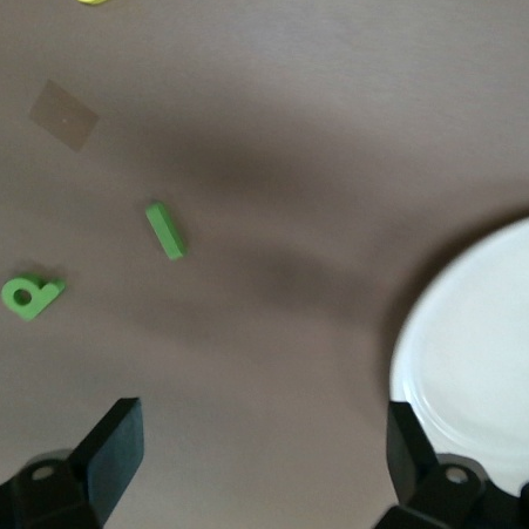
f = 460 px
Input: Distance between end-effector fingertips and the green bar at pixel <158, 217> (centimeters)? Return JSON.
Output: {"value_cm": 13.1}
